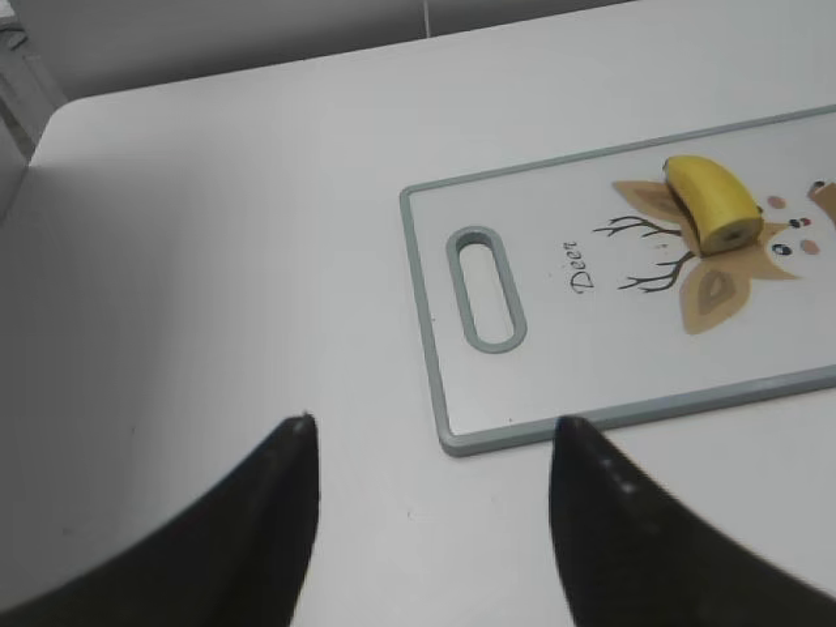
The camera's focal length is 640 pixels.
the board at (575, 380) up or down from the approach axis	down
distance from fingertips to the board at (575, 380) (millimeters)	264
